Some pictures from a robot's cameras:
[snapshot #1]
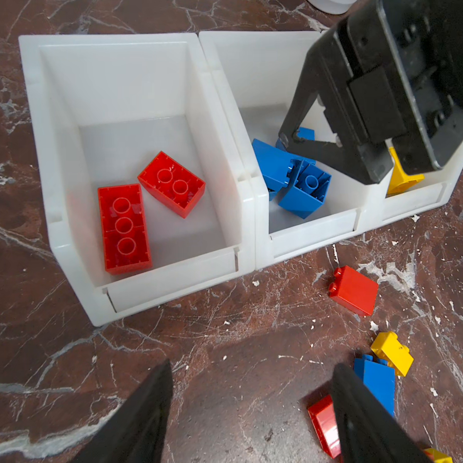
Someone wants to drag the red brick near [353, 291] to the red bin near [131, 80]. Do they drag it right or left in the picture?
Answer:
Left
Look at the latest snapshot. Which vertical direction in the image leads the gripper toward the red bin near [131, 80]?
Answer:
Up
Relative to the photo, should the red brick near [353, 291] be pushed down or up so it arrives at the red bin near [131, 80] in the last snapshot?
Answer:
Up
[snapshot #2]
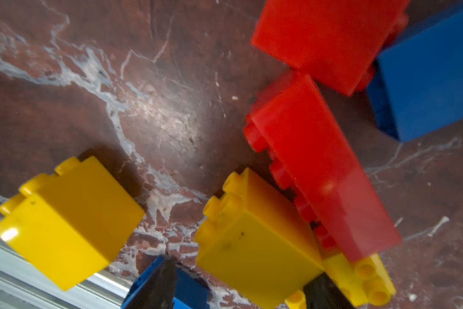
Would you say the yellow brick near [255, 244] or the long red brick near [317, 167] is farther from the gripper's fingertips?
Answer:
The long red brick
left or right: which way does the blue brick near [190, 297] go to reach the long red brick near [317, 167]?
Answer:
Right
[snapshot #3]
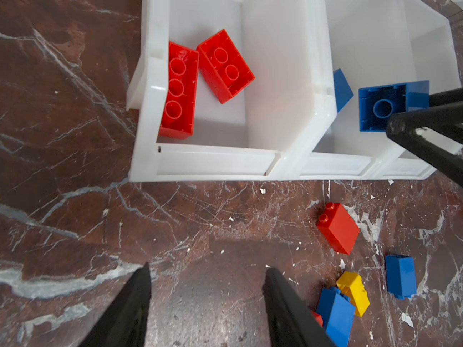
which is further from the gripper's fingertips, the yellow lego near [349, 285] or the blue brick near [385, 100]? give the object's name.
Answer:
The yellow lego
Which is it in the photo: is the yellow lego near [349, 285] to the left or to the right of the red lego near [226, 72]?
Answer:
Right
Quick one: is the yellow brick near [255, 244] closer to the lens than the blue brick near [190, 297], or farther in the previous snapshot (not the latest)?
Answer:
Closer
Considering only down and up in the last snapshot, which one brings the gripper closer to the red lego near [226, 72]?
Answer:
Up
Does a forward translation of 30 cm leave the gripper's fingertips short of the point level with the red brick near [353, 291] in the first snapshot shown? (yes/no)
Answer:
No
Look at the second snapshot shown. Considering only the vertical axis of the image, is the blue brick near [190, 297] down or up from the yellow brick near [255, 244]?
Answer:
Down
